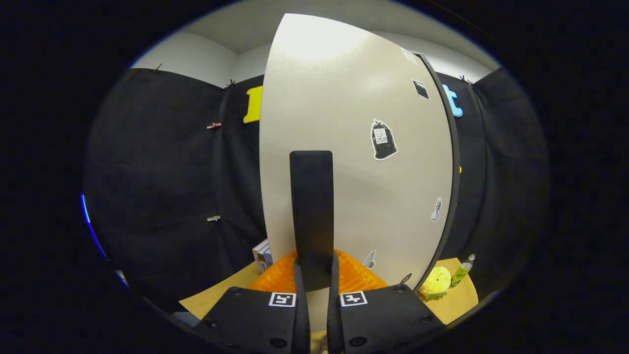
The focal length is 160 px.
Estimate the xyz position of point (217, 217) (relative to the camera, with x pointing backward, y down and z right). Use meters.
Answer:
(-0.866, 0.249, -0.639)

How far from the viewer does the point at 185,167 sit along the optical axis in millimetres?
667

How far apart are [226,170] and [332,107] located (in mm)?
921

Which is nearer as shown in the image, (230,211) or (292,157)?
(292,157)

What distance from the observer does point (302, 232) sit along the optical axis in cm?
11.4

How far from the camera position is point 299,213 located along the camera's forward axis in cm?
11.2

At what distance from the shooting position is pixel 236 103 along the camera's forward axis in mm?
848

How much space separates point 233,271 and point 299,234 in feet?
3.946

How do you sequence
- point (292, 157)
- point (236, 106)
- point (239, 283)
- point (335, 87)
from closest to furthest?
1. point (292, 157)
2. point (335, 87)
3. point (239, 283)
4. point (236, 106)

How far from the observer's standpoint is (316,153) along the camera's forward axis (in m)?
0.113

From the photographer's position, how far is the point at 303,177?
111 millimetres

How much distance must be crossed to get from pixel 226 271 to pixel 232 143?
1005mm

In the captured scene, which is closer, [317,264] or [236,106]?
[317,264]

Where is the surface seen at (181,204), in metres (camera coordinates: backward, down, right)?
(-0.638, 0.134, -0.746)

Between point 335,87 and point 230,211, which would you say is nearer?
point 335,87

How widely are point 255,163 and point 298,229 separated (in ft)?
2.722

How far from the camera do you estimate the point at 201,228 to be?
741mm

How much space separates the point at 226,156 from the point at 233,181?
0.619 feet

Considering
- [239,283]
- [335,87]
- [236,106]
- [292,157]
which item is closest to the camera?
[292,157]

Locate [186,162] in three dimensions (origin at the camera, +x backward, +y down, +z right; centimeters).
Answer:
(-67.4, -13.5, -73.8)

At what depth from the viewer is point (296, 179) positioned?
110mm

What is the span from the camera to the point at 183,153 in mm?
650

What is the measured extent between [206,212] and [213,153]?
0.424 m
